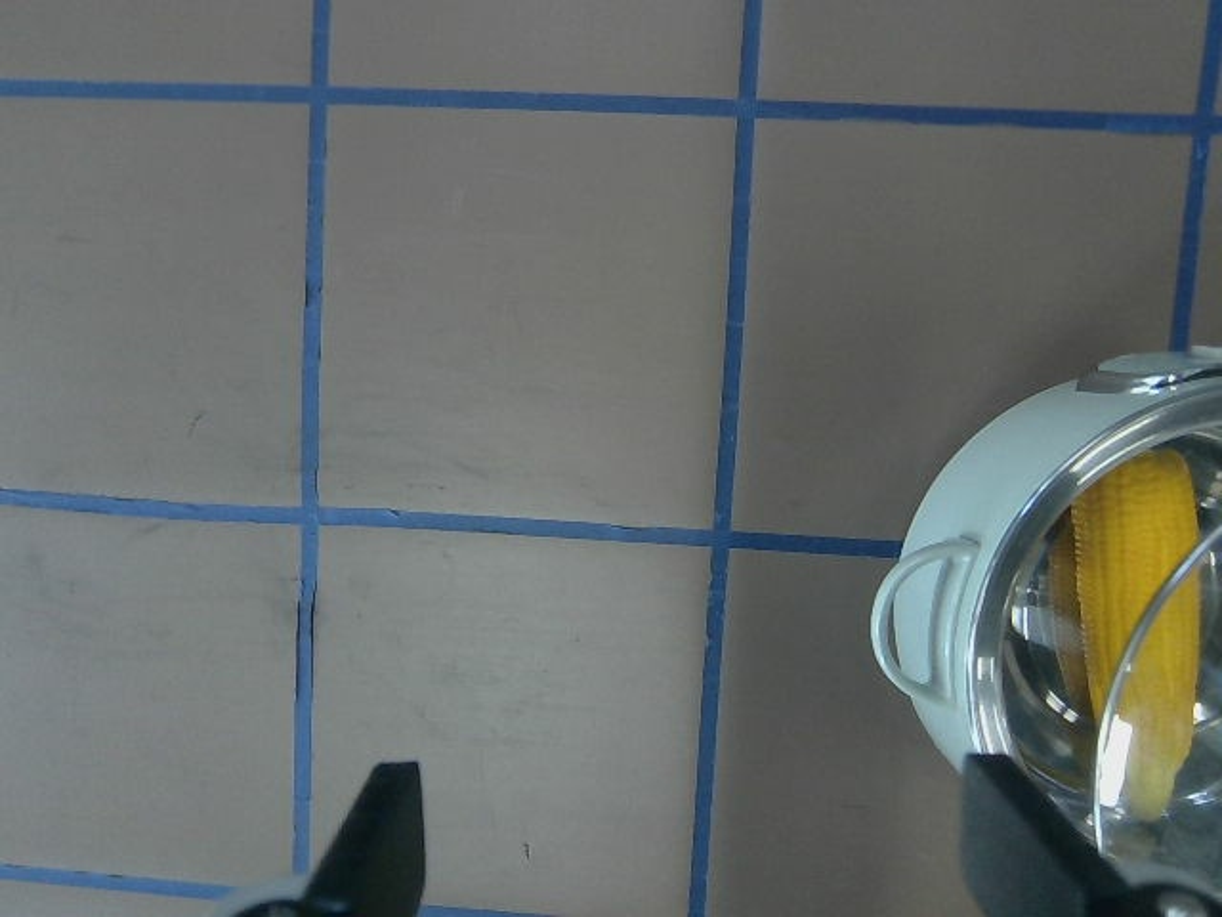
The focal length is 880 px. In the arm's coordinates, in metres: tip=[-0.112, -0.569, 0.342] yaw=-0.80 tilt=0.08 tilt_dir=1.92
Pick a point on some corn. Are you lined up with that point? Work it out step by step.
Corn: at (1135, 520)
Going straight down, the gripper lands at: (680, 516)
Offset right in the image ≈ 0.204 m
Offset up in the image ≈ 0.012 m
Image right, in the arm's axes = (cos(yaw), sin(yaw)) = (cos(-0.80), sin(-0.80)) = (0.697, -0.717)
Image up, in the arm's axes = (-sin(yaw), cos(yaw)) = (0.717, 0.697)
Move = offset right · image right + offset up · image up = 0.204 · (0.697, -0.717) + 0.012 · (0.717, 0.697) = (0.151, -0.138) m
Goal = tip + move = (-0.112, -0.569) + (0.151, -0.138) = (0.039, -0.707) m
Length of the move = √(0.151² + (-0.138)²) = 0.205 m
Lined up (within 0.02 m)? 0.205 ≥ 0.02, so no
